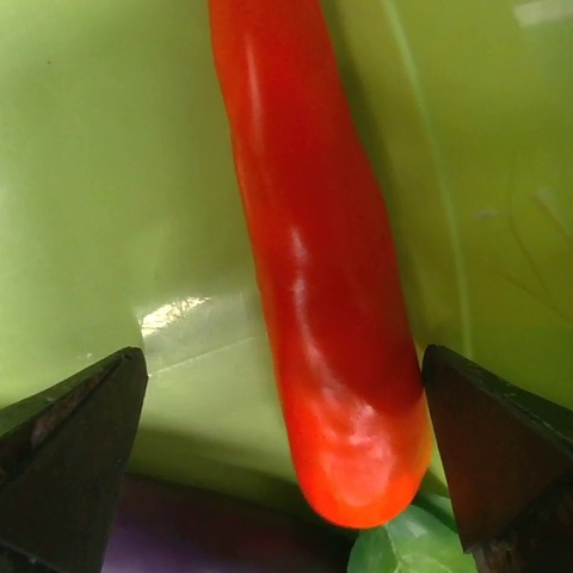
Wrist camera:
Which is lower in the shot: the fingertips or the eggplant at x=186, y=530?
the eggplant at x=186, y=530
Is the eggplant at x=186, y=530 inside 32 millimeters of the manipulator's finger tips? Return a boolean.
false
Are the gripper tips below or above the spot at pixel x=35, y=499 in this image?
above
